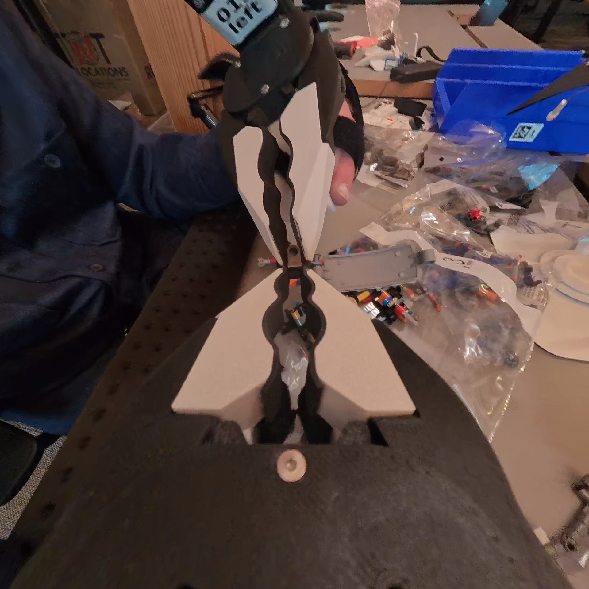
The camera depth at point x=41, y=183 is 26.7 cm.
The photo places point x=251, y=67 at a depth of 16.8 cm.
Of point x=221, y=87 and point x=474, y=197, the more remote from the camera is point x=221, y=87.
Along the camera's viewing axis, point x=588, y=406 is 22.8 cm out.
